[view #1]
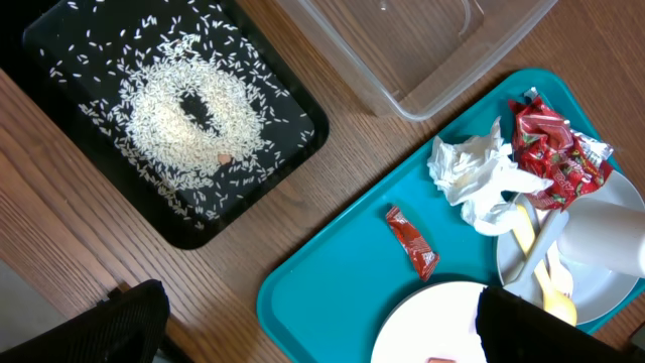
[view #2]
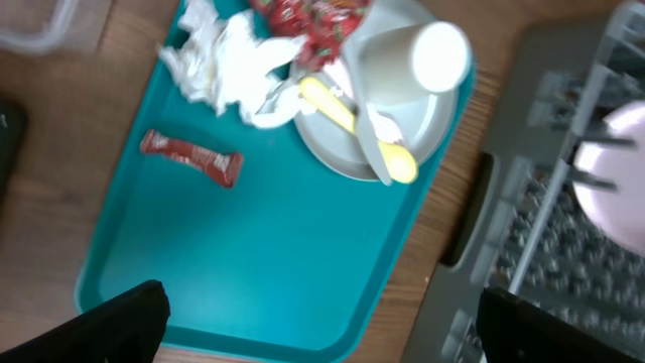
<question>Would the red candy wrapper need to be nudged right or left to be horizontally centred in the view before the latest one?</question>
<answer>left</answer>
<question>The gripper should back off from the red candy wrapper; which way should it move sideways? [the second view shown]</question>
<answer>right</answer>
